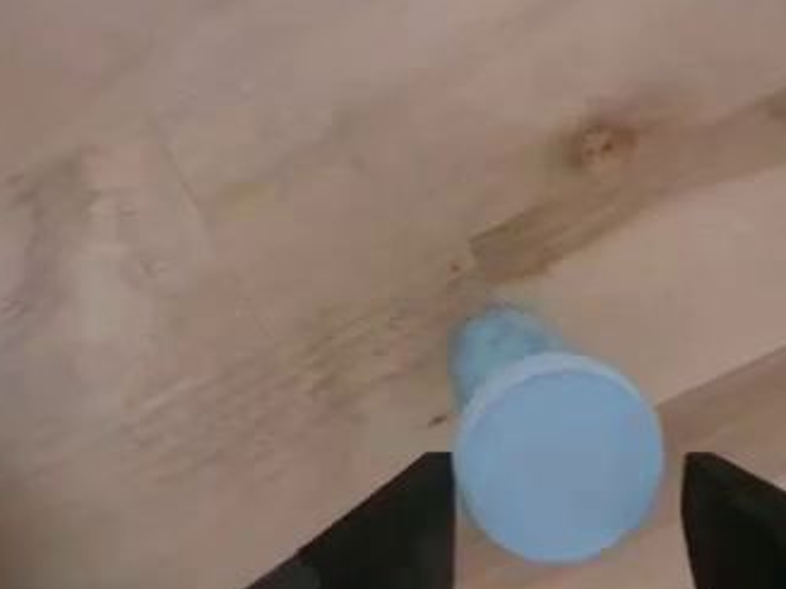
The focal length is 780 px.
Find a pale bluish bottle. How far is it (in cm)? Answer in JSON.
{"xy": [558, 443], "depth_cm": 8.2}
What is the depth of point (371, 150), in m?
0.143
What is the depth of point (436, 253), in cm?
14.7
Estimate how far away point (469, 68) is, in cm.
14.1
